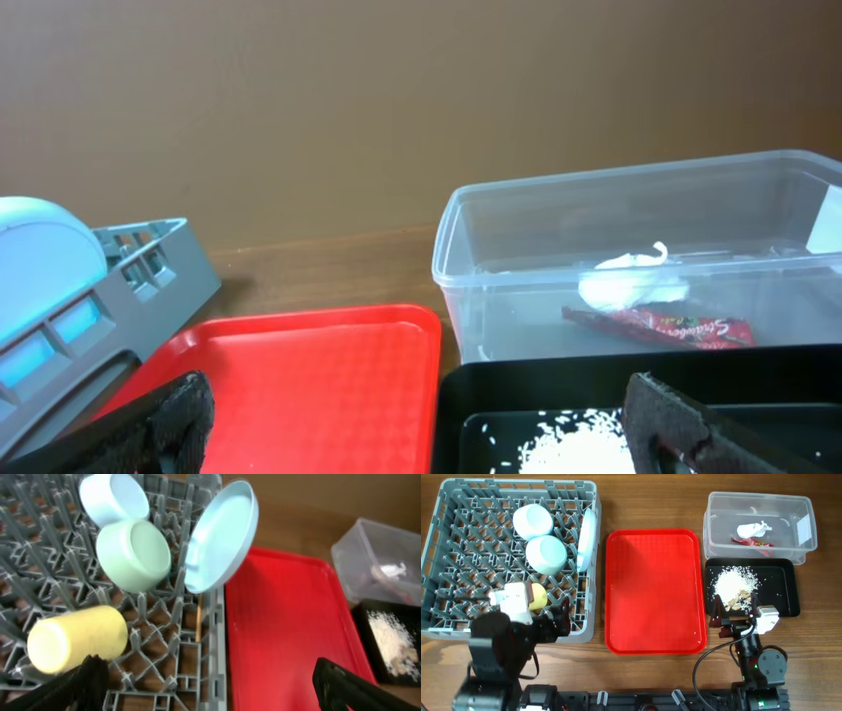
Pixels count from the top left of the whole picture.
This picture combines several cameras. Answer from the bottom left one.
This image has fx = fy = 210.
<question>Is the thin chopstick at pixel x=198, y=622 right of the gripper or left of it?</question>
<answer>Left</answer>
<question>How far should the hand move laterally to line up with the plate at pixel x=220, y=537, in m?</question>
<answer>0.017 m to the right</answer>
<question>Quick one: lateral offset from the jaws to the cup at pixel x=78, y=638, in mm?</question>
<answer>139 mm to the left</answer>
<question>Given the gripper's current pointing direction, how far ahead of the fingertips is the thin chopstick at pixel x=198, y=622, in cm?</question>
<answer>23.2 cm</answer>
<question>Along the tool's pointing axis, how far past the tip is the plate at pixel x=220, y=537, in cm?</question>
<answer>30.6 cm</answer>
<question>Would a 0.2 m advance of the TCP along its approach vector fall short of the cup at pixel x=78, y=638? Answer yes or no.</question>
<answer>No</answer>
